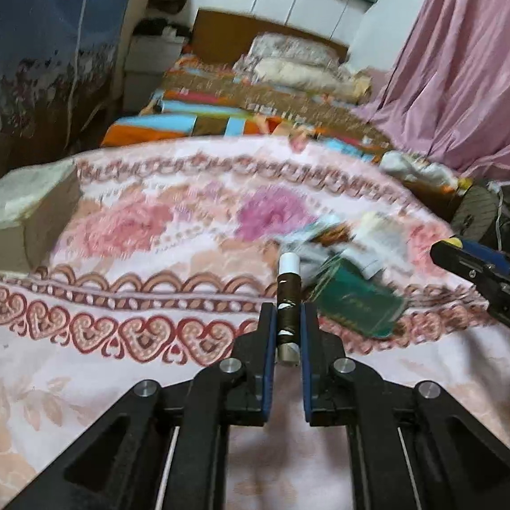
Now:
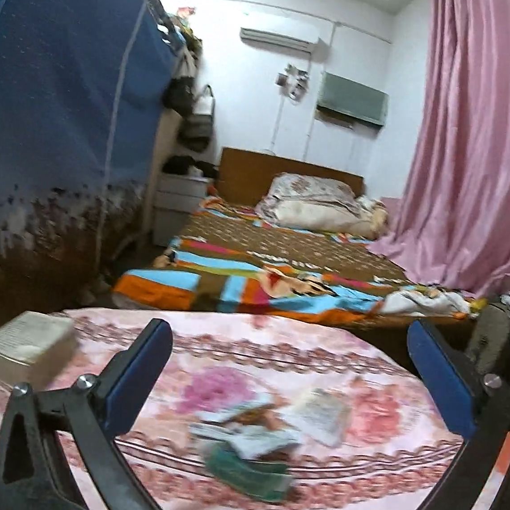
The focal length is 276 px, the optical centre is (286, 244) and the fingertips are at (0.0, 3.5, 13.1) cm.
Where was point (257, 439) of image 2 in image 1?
[364, 256]
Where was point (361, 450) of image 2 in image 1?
[430, 281]
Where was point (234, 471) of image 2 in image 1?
[352, 297]
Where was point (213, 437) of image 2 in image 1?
[312, 258]
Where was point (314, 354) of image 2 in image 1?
[361, 181]
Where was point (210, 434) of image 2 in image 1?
[309, 254]
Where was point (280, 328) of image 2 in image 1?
[321, 153]
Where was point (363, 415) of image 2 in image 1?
[419, 247]
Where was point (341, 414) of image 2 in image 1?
[405, 242]
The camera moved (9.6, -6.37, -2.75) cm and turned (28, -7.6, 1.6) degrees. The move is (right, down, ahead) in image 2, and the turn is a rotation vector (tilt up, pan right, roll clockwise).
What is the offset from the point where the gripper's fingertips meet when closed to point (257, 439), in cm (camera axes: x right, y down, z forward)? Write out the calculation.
In image 1: (364, 256)
Lens distortion: noticeable, but triangulation still works here
With the camera's turn undone = (364, 256) rotated by (-28, 7.6, -1.6) degrees = (425, 408)
Disparity in x = 425 - 257 = 168 px
Pixels from centre = 425 - 286 = 139 px
Depth = (focal length × move right - pixels from centre × move ahead) / disparity = (276 × 9.6 - 139 × (-2.75)) / 168 = (2649.6 - (-382.25)) / 168 = 3031.85 / 168 = 18.0 cm
Right of the camera ≈ -2.4 cm
Down from the camera ≈ 15.6 cm
Offset = (right, down, depth) - fingertips = (-2.4, 15.6, 18.0) - (0.0, 3.5, 13.1) = (-2.4, 12.1, 4.9) cm
Between the fingers? no
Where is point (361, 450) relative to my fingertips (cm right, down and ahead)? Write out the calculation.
In image 1: (430, 281)
Lens distortion: noticeable, but triangulation still works here
With the camera's turn undone = (430, 281) rotated by (-28, 7.6, -1.6) degrees = (526, 448)
Disparity in x = 526 - 361 = 165 px
Pixels from centre = 526 - 286 = 240 px
Depth = (focal length × move right - pixels from centre × move ahead) / disparity = (276 × 9.6 - 240 × (-2.75)) / 165 = (2649.6 - (-660)) / 165 = 3309.6 / 165 = 20.1 cm
Right of the camera ≈ 7.1 cm
Down from the camera ≈ 19.6 cm
Offset = (right, down, depth) - fingertips = (7.1, 19.6, 20.1) - (0.0, 3.5, 13.1) = (7.1, 16.1, 7.0) cm
Between the fingers? no
